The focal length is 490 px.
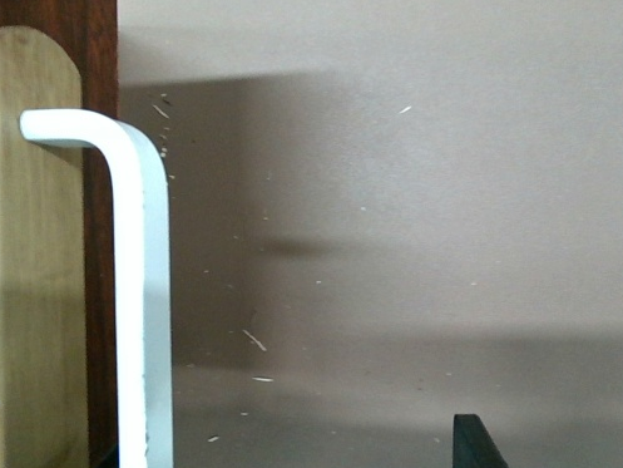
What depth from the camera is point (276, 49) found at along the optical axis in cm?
27.1

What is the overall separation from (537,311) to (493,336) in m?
0.03

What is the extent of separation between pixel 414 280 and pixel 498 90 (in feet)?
0.35

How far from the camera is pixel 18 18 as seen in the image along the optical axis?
133 mm

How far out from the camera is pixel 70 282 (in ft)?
0.46

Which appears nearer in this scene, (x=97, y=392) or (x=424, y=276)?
(x=97, y=392)

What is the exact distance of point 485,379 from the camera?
24.4 cm

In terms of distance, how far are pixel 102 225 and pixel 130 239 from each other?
0.05 meters

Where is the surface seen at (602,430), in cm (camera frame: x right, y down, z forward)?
(14.5, 9.8, 22.9)

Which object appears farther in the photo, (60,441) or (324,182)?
(324,182)

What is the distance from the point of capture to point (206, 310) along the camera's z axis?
0.930 feet

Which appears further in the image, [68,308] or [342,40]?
[342,40]

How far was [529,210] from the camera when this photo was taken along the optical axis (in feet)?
0.78

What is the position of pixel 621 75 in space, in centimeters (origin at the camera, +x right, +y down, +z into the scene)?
(15.0, -7.7, 22.5)

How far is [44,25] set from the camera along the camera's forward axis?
141 millimetres

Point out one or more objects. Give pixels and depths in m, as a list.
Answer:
- handle [142,316]: 0.114 m

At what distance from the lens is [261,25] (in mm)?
273

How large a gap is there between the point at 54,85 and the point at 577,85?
0.732 ft
